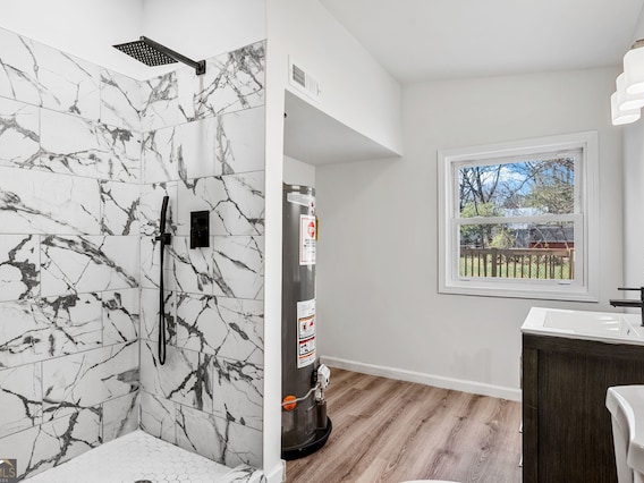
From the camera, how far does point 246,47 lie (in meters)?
1.98

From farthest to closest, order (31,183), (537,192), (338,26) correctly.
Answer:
(537,192) > (338,26) > (31,183)

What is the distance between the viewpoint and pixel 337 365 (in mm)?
4060

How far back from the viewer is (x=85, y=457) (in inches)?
80.1

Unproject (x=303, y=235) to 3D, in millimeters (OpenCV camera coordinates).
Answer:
(-121, -40, 2435)

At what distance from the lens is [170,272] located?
2275 mm

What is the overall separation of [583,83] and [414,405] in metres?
2.84

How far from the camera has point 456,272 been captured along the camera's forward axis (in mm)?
3628

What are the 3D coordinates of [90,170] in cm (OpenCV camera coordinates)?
(-132, -40, 215)

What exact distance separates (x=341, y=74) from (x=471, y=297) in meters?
2.18

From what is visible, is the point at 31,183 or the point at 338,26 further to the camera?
the point at 338,26

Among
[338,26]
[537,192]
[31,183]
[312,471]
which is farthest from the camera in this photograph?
[537,192]

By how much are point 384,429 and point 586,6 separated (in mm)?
2932

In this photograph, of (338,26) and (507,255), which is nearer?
(338,26)

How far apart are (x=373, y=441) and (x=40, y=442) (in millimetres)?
1905

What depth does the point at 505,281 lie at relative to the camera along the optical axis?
3.46 m

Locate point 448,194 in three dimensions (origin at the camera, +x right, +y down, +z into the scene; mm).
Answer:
(1167, -437, 3619)

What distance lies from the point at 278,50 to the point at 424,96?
2042 millimetres

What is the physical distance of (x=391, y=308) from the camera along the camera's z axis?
12.4 ft

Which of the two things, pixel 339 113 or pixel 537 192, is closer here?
pixel 339 113

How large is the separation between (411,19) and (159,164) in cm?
188

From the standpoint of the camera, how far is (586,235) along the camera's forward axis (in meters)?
3.08

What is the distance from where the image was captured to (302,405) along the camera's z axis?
2434 millimetres
